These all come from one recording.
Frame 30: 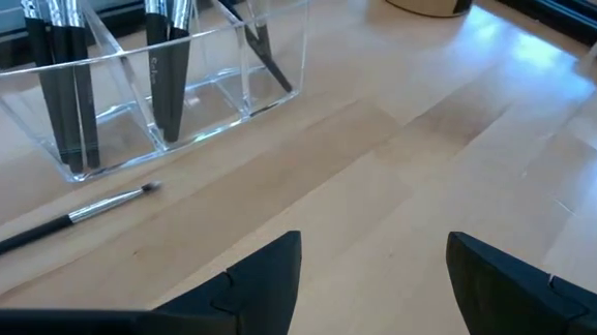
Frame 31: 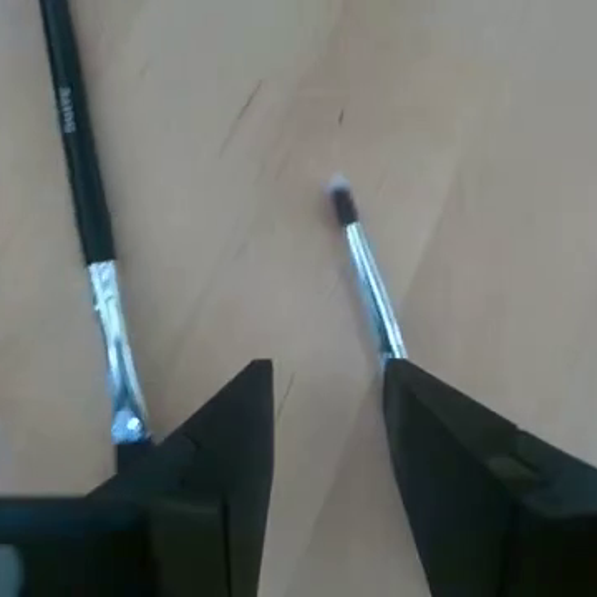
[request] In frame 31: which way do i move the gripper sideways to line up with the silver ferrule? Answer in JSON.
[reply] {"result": "left"}
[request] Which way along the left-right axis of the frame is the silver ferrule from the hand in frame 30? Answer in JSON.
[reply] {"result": "left"}
